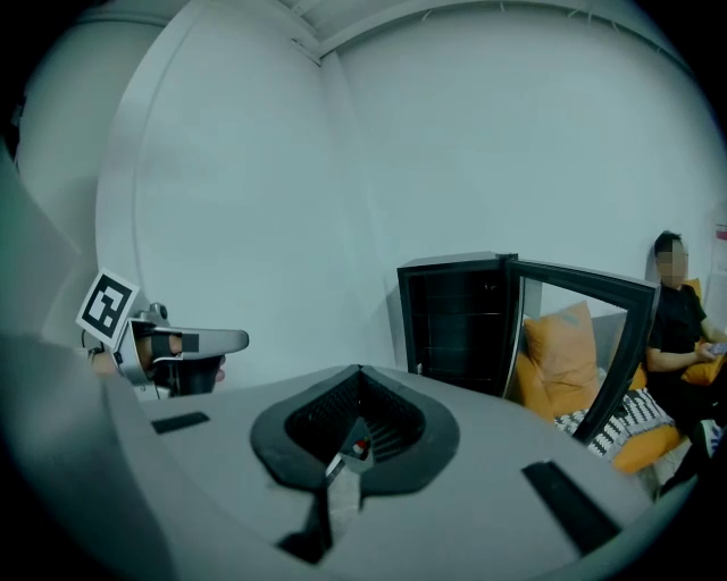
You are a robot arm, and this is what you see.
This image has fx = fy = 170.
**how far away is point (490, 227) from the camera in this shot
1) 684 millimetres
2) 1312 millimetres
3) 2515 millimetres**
1) 684 millimetres

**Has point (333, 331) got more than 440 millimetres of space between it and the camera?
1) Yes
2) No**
1) Yes

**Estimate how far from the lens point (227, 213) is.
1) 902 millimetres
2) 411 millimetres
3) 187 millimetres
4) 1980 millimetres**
2) 411 millimetres

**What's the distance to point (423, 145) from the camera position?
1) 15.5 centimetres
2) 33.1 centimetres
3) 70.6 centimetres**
3) 70.6 centimetres

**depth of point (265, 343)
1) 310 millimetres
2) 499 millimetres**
2) 499 millimetres

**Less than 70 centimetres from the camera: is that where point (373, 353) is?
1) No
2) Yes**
1) No

